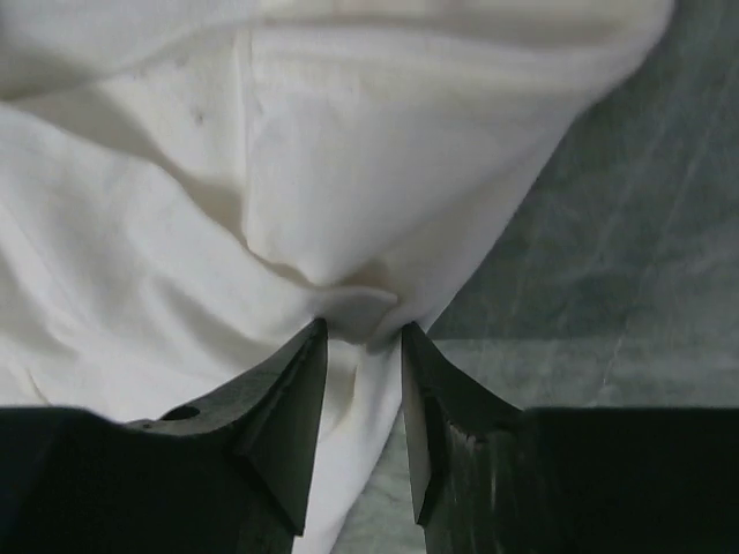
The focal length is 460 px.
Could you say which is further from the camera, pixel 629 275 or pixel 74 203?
pixel 74 203

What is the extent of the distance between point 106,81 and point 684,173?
0.15m

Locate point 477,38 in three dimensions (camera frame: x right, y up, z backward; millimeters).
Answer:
(22, 52, -99)

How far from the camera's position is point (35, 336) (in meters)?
0.19

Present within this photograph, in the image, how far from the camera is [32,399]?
0.22 meters

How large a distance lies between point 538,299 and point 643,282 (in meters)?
0.03

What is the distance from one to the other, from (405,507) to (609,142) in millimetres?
180

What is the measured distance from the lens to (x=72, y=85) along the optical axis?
13.0 cm

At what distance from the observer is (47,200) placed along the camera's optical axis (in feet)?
0.48

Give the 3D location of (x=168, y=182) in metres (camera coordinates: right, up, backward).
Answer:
(-0.066, 0.029, -0.141)

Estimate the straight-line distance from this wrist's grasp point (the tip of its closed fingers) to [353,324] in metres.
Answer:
0.005

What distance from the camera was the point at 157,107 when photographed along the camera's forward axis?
12.7 cm

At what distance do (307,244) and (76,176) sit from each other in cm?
7.8

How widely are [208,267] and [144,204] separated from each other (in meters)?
0.03

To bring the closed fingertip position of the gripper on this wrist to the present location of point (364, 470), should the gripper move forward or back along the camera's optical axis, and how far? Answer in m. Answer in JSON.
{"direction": "forward", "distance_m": 0.041}

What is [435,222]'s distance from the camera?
0.426ft

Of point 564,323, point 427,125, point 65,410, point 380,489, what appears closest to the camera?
point 65,410

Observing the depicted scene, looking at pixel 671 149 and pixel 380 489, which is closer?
pixel 671 149

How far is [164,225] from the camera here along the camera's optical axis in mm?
151

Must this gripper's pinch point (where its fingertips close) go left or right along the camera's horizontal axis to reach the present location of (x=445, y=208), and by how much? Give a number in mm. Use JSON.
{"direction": "right", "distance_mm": 24}

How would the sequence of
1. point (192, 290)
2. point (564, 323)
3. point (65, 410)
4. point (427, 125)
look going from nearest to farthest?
point (65, 410) < point (427, 125) < point (564, 323) < point (192, 290)

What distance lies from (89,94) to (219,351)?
0.312 ft

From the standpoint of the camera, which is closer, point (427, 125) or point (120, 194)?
point (427, 125)

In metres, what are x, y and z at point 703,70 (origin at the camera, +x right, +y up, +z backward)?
(0.069, 0.043, -0.095)

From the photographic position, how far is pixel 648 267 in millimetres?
121

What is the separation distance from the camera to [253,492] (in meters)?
0.07

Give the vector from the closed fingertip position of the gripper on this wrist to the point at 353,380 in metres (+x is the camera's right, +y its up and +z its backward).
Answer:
(-0.004, -0.020, -0.018)
